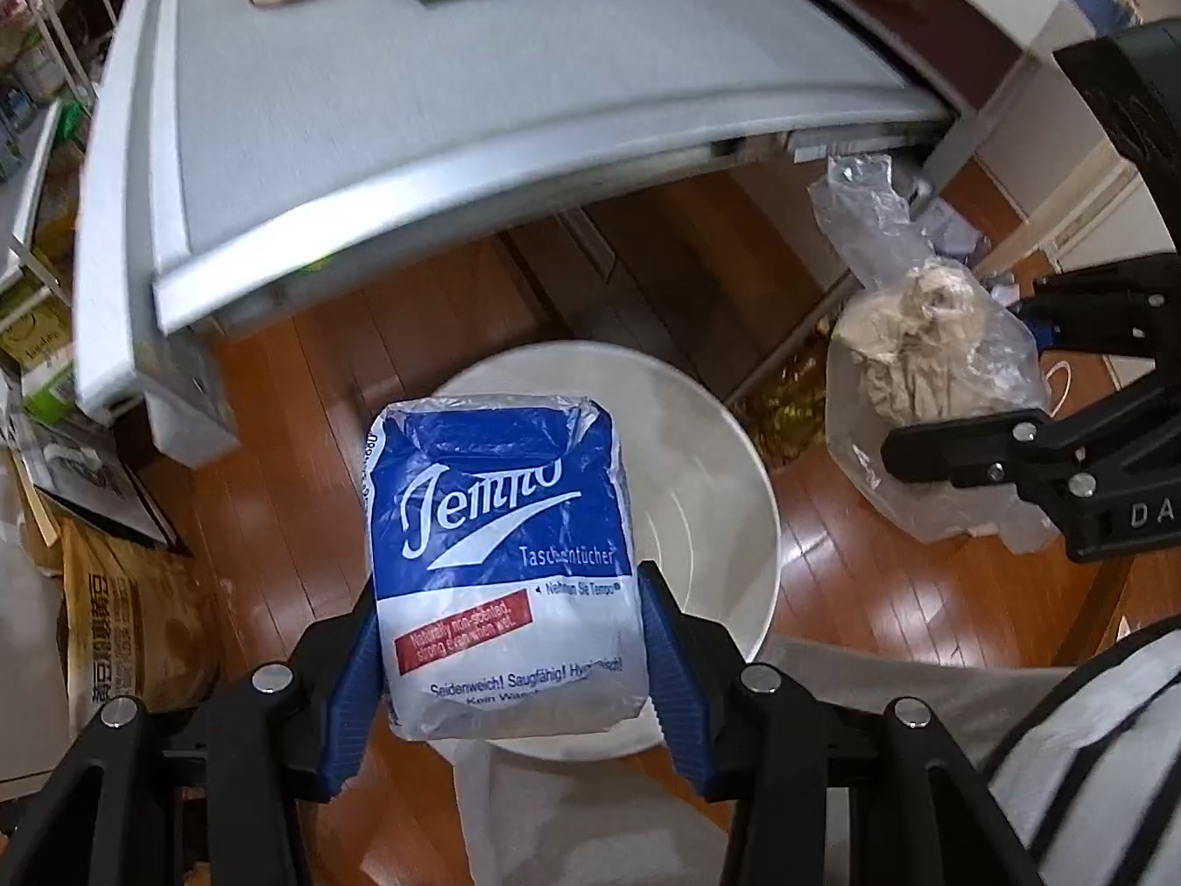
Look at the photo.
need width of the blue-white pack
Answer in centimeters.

5.2

